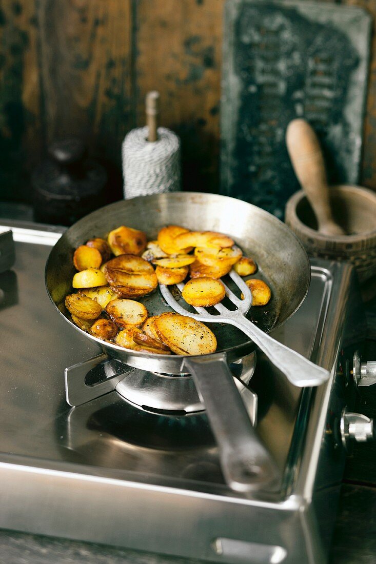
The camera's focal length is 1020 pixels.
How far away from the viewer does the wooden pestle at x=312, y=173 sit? 117 centimeters.
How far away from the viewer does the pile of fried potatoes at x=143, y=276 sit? 101 centimeters.
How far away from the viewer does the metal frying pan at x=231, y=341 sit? 96 centimeters.
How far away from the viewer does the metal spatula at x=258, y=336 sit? 88 centimeters.
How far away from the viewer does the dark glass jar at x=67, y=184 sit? 122 centimeters.
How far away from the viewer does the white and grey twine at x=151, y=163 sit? 119 centimeters.
